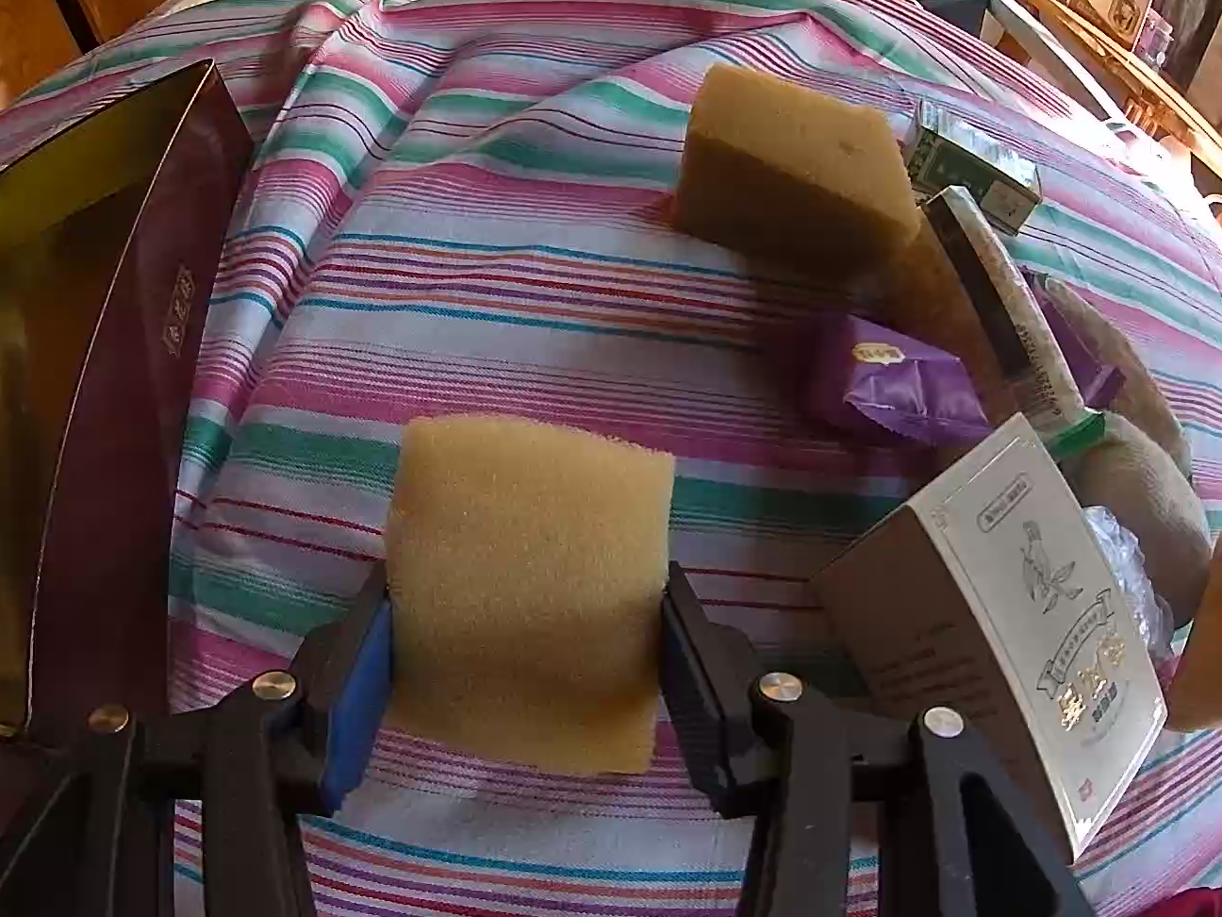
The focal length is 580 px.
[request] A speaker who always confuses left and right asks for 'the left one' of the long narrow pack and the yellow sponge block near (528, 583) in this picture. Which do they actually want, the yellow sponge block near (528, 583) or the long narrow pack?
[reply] The long narrow pack
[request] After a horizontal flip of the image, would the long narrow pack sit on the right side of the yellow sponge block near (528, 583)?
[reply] No
